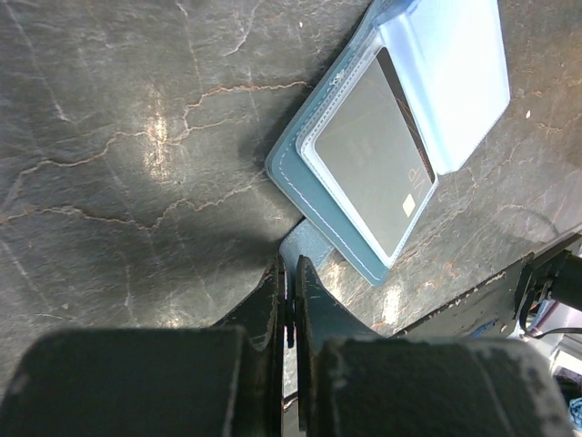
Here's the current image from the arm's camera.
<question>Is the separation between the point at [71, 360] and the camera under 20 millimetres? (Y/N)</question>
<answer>N.</answer>
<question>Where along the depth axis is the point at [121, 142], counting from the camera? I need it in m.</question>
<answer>Roughly 0.102 metres.</answer>
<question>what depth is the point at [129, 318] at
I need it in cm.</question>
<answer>Approximately 12.1 centimetres.</answer>
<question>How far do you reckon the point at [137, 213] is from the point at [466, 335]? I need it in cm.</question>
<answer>10.2 centimetres</answer>
